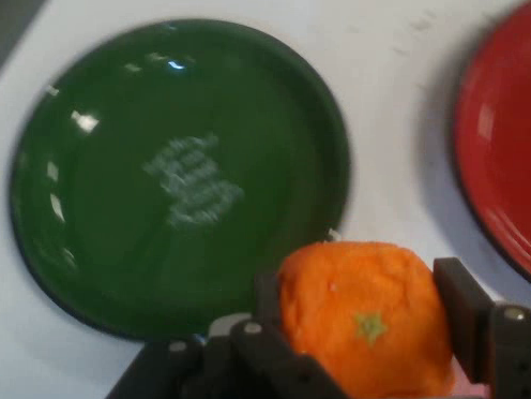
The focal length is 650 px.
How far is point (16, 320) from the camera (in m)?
0.42
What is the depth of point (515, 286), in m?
0.41
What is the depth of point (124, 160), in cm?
44.7
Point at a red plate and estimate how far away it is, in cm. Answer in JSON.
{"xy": [528, 145], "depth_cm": 43.5}
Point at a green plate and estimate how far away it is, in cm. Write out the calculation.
Position in the image: (111, 209)
Edges: (49, 295), (298, 55)
Apparent size = √((298 - 49)² + (295 - 55)²) = 346 px
Actual size ≈ 22.6 cm
Distance = focal length · actual size / apparent size = 650 · 22.6 / 346 = 42.5 cm
